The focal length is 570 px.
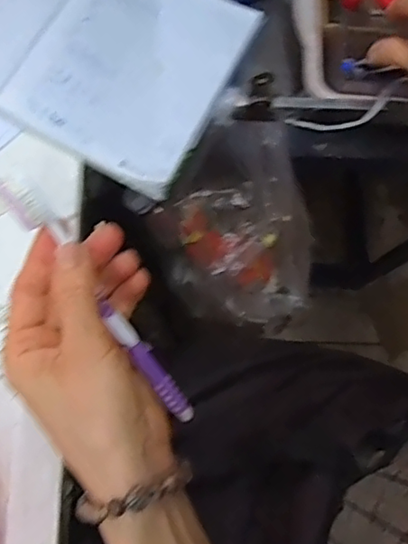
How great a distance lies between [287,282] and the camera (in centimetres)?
67.3

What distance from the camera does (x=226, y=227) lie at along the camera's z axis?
0.596m

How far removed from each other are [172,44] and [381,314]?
2.952ft

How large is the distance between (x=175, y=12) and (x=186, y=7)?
0.014 metres

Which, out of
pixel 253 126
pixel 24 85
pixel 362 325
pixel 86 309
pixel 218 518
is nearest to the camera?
pixel 86 309

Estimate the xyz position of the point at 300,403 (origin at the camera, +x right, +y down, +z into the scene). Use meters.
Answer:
(0.067, 0.092, 0.416)

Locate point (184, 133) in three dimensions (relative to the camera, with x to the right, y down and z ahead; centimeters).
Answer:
(-1.7, -11.6, 47.3)

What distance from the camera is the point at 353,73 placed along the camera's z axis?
0.508 metres

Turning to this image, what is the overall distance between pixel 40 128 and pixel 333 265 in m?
0.870

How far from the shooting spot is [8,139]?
0.450 meters

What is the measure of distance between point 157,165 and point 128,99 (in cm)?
6.4

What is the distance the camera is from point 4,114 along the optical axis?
0.451 meters

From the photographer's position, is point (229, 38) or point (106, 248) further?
point (229, 38)

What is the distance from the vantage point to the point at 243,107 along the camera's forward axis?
49.8cm

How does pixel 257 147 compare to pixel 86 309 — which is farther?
pixel 257 147

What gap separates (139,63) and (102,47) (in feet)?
0.115

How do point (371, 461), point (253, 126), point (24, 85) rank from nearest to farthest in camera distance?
point (371, 461) < point (24, 85) < point (253, 126)

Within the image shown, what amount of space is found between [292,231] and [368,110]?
171 millimetres

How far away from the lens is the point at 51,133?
455 millimetres

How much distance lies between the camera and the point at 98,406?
10.55 inches

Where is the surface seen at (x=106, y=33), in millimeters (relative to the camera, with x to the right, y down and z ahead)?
(-85, -206, 483)

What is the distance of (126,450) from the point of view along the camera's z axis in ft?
0.880
